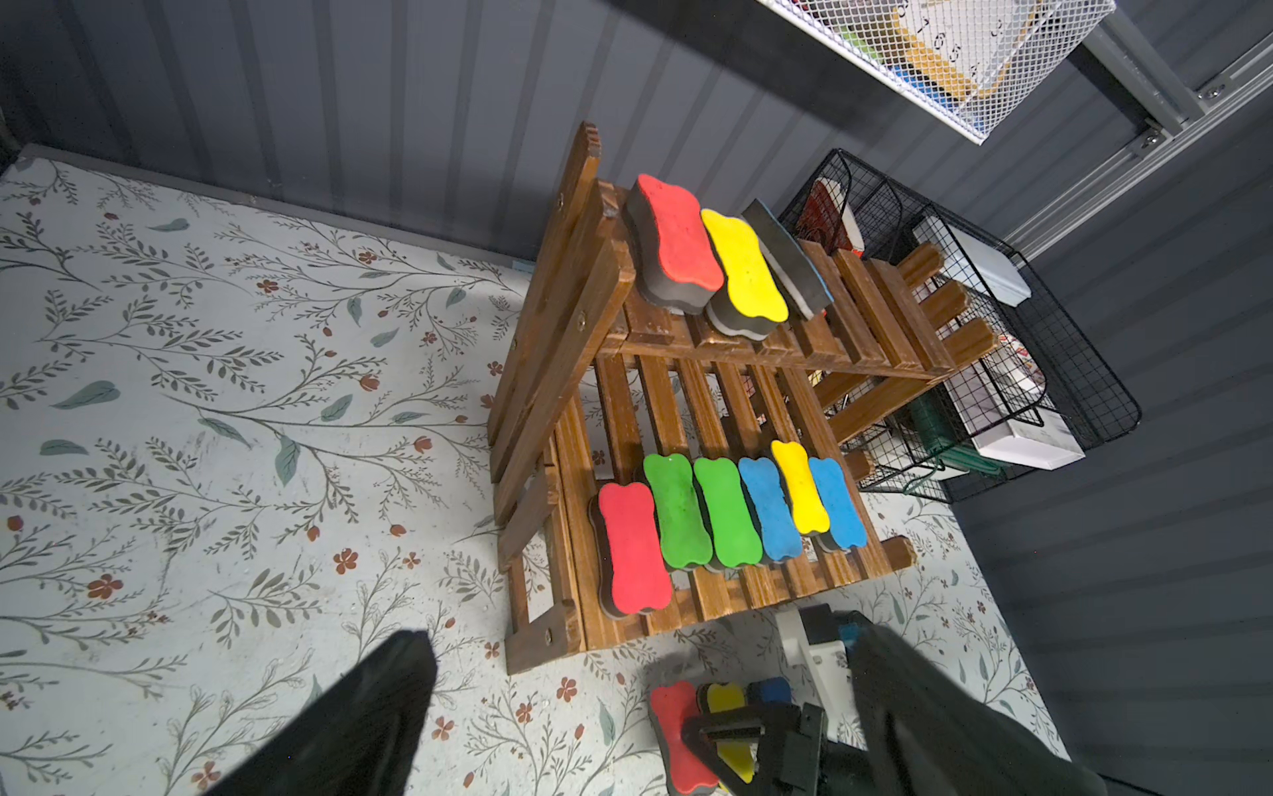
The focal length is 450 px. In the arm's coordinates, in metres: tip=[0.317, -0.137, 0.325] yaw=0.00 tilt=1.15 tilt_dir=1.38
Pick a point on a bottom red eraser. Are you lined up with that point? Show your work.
Bottom red eraser: at (673, 700)
Where the gripper would land if it went straight down: (466, 724)
Error right in the image ≈ 0.157 m
Error up in the image ≈ 0.017 m
Image right, in the arm's axes = (cos(yaw), sin(yaw)) = (cos(0.00), sin(0.00)) = (1.000, 0.000)
Image up, in the arm's axes = (-sin(yaw), cos(yaw)) = (0.000, 1.000)
Move = error right × image right + error up × image up = 0.157 × (1.000, 0.000) + 0.017 × (0.000, 1.000) = (0.157, 0.017) m
New position = tip + move = (0.317, -0.137) + (0.157, 0.017) = (0.474, -0.120) m
Distance to move = √(0.157² + 0.017²) = 0.158 m
Lined up (within 0.02 m)? 0.158 ≥ 0.02, so no
